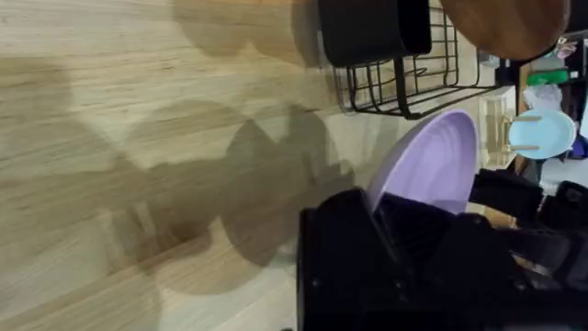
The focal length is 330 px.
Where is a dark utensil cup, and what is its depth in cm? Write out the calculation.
Location: (377, 30)
Edge pixels: (323, 34), (429, 26)
Size in pixels = sqrt((429 - 323)**2 + (34 - 26)**2) = 106 px
Actual size ~ 10.3 cm
Distance from the camera = focal length * actual size / size in pixels = 330 * 10.3 / 106 = 32.1 cm
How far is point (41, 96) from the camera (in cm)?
21.6
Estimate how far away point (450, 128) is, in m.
0.223
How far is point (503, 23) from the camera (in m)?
0.236
